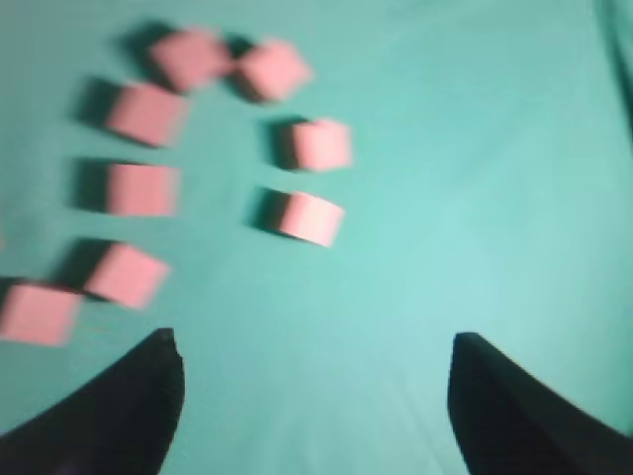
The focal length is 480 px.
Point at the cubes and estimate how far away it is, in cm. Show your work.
Position in the image: (312, 217)
Edges: (304, 239), (319, 198)
Span in the image = sqrt((319 - 304)^2 + (239 - 198)^2) = 44 px
True span: about 3.0 cm
Depth = focal length * true span / span in the image = 480 * 3.0 / 44 = 32.7 cm
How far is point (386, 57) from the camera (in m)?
0.393
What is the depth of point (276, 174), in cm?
34.9
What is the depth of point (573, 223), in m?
0.490
